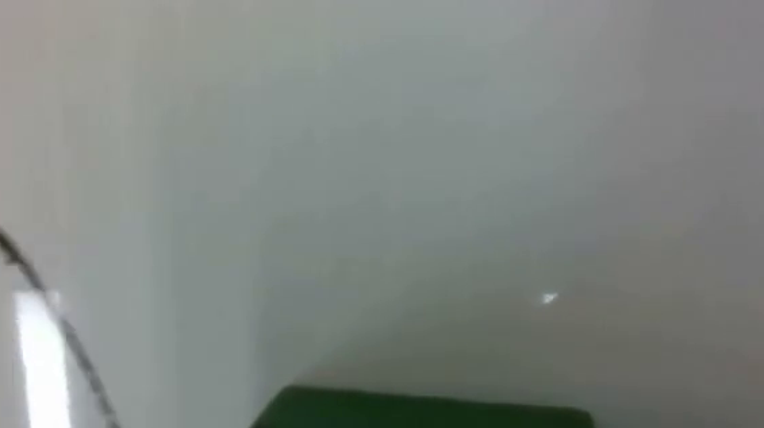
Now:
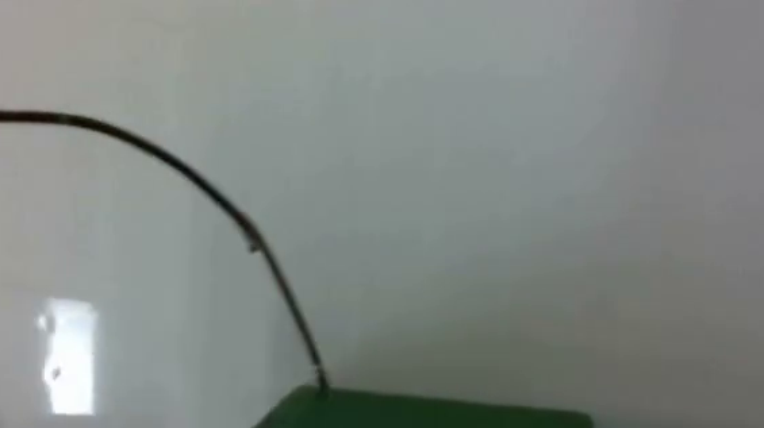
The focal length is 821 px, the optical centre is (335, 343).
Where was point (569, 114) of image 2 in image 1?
[296, 112]
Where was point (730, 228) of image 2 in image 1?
[453, 214]
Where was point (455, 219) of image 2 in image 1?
[207, 220]
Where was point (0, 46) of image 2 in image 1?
out of view
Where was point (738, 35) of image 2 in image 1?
[438, 25]
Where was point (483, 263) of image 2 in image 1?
[239, 262]
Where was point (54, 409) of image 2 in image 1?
out of view
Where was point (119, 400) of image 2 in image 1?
out of view
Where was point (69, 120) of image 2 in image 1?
out of view
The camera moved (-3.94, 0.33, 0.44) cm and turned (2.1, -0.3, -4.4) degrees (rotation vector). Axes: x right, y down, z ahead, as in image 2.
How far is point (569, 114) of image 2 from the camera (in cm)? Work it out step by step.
Match in image 1: (296, 112)
Lens distortion: small
Corrected for the turn = (296, 112) rotated by (-2.1, 0.3, 4.4) degrees = (317, 142)
Disparity in x = 317 − 569 = -252 px
Pixels from centre = 317 − 335 = -18 px
Depth = (focal length × move right − pixels from centre × move ahead) ÷ disparity = (821 × (-3.94) − (-18) × 0.44) ÷ (-252) = (-3234.74 − (-7.92)) ÷ (-252) = -3226.82 ÷ (-252) = 12.8 cm
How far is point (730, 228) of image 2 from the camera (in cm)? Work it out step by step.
Match in image 1: (453, 214)
Lens distortion: small
Corrected for the turn = (453, 214) rotated by (-2.1, 0.3, 4.4) degrees = (465, 254)
Disparity in x = 465 − 730 = -265 px
Pixels from centre = 465 − 335 = 130 px
Depth = (focal length × move right − pixels from centre × move ahead) ÷ disparity = (821 × (-3.94) − 130 × 0.44) ÷ (-265) = (-3234.74 − 57.2) ÷ (-265) = -3291.94 ÷ (-265) = 12.4 cm
